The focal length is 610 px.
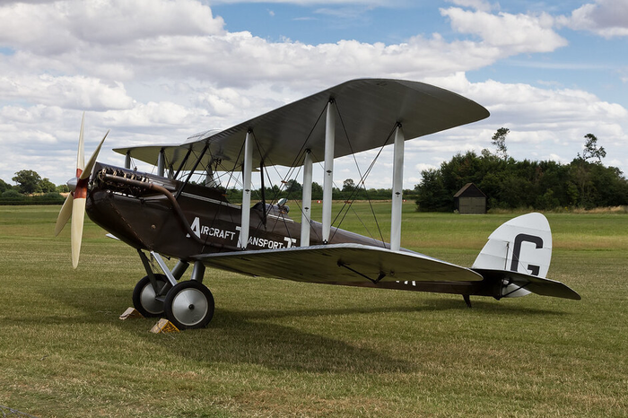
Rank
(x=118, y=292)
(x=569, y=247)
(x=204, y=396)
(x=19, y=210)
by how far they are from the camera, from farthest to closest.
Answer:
(x=19, y=210)
(x=569, y=247)
(x=118, y=292)
(x=204, y=396)

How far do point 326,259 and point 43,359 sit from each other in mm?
2852

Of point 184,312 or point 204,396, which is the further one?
point 184,312

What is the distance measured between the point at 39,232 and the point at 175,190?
1160 inches

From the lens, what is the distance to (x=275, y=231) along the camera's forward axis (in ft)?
30.0

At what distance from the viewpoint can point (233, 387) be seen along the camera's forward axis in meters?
5.07

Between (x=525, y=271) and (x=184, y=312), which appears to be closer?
(x=184, y=312)

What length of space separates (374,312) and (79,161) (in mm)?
5066

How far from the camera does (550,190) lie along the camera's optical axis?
66.6 meters

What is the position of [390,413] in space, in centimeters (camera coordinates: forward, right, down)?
(448, 56, 149)

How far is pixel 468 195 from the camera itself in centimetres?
7094

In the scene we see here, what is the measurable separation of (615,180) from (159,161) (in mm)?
67037

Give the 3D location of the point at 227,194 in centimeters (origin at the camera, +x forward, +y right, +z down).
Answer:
(904, -127, -22)

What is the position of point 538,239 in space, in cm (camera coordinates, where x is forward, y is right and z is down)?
(1026, 375, 50)

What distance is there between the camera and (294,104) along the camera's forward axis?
7.35 m

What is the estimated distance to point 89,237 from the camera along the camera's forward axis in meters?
32.5

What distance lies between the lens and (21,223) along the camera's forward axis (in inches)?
1682

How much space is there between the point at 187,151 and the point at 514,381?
638cm

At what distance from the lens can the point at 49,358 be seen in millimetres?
5832

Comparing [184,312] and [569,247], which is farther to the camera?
[569,247]

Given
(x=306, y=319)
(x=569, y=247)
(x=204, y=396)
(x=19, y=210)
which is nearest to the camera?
(x=204, y=396)

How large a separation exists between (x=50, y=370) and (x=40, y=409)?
113 centimetres

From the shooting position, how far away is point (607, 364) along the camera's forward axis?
6.43 meters
